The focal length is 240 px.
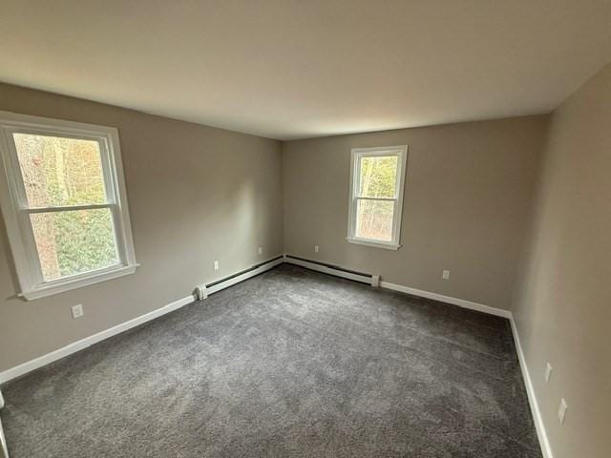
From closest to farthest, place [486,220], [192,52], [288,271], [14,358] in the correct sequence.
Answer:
[192,52], [14,358], [486,220], [288,271]

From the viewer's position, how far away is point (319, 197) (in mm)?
4238

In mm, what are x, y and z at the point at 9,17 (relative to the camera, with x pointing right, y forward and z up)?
(-1261, 1036, 900)

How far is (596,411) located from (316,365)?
1.68 meters

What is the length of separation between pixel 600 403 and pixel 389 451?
1.06 m

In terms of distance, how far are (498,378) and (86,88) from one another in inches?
161

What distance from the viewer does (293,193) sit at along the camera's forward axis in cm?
455

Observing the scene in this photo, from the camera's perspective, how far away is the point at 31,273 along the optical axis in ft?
6.67

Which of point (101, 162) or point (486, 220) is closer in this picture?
point (101, 162)

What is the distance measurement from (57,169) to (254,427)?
105 inches

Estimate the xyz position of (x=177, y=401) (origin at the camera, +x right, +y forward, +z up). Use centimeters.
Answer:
(-96, 182, -129)

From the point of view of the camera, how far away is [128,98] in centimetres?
215

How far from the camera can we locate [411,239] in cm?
346

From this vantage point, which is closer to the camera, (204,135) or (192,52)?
(192,52)

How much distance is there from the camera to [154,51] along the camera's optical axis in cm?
131

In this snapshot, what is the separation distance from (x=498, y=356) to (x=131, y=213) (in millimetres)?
3955

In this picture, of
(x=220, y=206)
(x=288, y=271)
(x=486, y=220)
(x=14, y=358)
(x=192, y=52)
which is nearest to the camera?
(x=192, y=52)

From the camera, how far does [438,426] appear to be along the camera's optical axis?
1641mm

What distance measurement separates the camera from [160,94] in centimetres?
203

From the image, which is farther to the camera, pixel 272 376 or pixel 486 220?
pixel 486 220

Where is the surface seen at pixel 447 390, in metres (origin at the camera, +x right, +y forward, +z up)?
(1.12, 1.92, -1.28)

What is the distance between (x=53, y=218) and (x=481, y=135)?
442 centimetres

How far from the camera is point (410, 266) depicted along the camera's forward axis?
3518 mm
